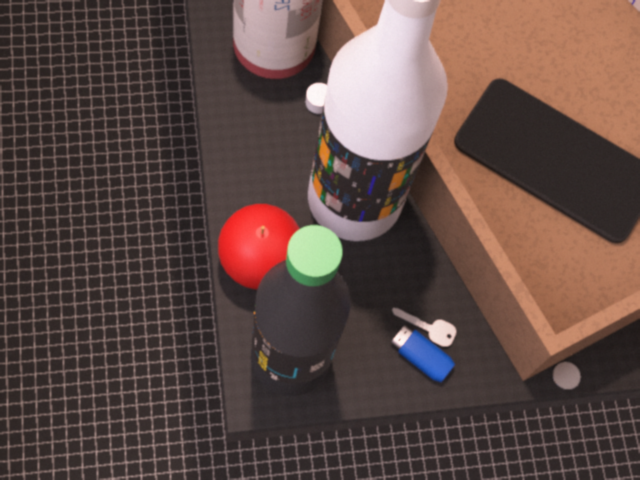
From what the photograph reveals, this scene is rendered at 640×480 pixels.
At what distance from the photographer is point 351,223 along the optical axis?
2.677ft

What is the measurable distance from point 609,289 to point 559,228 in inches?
2.43

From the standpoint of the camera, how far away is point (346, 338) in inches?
32.27

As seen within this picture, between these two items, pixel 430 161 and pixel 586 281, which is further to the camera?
pixel 586 281

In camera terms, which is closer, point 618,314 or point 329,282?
point 329,282

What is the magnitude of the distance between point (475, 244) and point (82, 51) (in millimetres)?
1147

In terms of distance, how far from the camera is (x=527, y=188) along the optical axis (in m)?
0.87

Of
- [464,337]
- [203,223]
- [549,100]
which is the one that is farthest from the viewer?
[203,223]

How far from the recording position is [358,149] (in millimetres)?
702

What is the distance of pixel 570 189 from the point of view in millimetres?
867

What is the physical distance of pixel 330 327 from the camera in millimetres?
666

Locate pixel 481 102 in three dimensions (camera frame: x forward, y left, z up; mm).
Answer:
(889, -133, 113)

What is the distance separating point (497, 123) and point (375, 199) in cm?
16.8

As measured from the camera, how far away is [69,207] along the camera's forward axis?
5.489 ft

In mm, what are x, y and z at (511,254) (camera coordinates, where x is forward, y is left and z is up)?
(852, -151, -11)

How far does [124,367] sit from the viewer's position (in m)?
1.59

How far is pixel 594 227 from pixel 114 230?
0.97 meters

